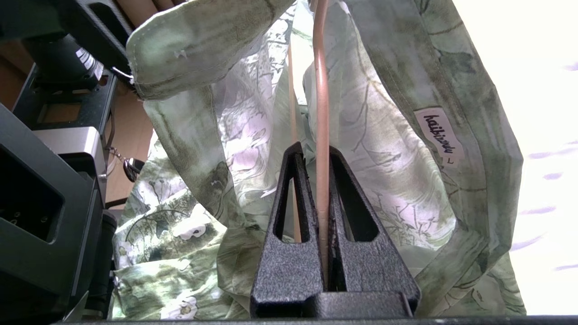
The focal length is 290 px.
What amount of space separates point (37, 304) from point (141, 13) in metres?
1.20

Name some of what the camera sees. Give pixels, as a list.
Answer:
- hanger (321,113)
- white label (440,136)
- shirt (252,136)

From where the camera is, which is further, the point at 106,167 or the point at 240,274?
the point at 106,167

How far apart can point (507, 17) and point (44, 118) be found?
0.82m

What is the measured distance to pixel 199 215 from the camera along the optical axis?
37.1cm

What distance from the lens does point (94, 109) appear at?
0.52 meters

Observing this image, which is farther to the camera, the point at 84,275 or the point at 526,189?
the point at 84,275

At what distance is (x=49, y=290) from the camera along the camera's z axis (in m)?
0.33

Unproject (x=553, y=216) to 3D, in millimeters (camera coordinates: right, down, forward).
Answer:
(277, 55, 299)

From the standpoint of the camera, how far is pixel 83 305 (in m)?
0.39

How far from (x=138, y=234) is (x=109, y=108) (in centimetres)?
28.1

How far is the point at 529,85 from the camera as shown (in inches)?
15.69

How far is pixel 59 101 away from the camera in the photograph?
0.53 metres

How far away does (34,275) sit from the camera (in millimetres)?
314

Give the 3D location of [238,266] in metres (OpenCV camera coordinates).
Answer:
(-0.052, 0.104, 0.292)

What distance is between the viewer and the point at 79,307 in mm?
384

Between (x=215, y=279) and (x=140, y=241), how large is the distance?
0.409 ft
